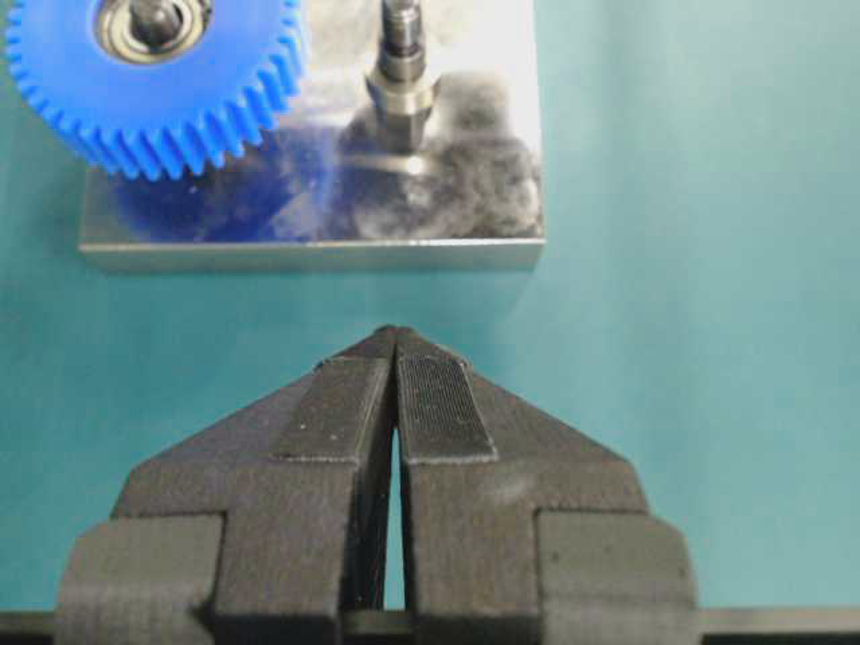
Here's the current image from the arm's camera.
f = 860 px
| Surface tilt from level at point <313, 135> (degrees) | 1 |
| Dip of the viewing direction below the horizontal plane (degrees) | 72 |
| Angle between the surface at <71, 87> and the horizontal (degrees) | 2 |
